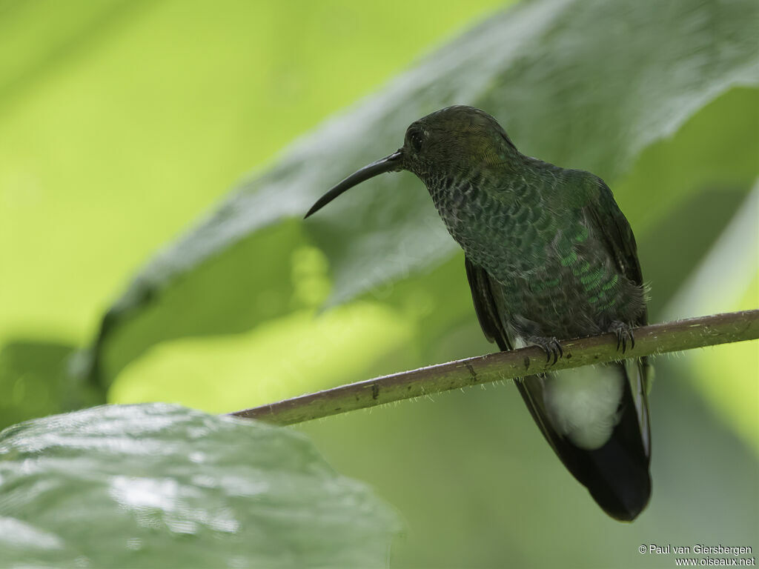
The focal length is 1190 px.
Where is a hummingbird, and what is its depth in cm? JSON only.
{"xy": [542, 287], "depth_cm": 24.8}
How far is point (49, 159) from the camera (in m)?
0.332
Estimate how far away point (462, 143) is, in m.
0.222
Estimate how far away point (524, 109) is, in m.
0.223
